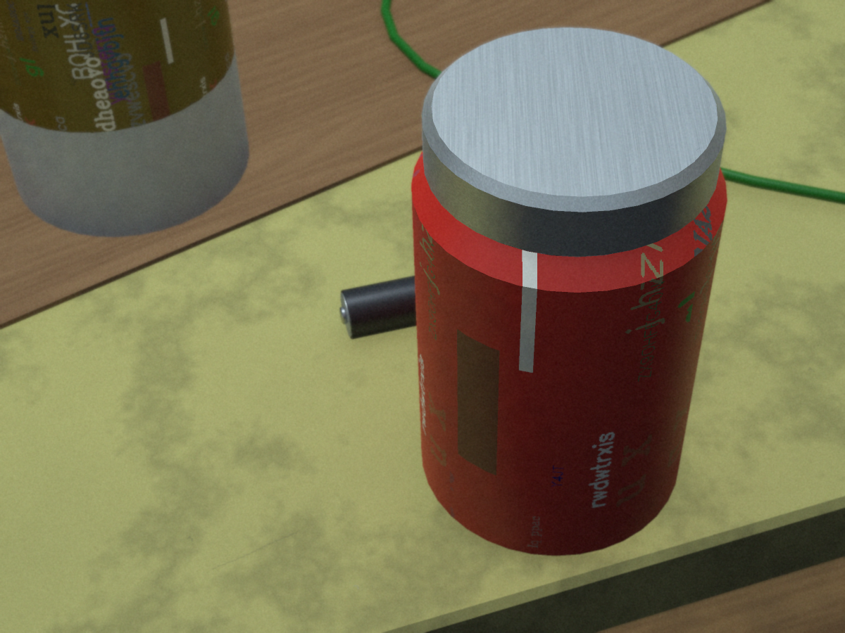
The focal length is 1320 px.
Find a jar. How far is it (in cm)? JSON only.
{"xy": [562, 282], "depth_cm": 25.3}
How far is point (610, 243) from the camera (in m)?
0.248
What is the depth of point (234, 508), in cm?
33.4
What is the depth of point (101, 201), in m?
0.396
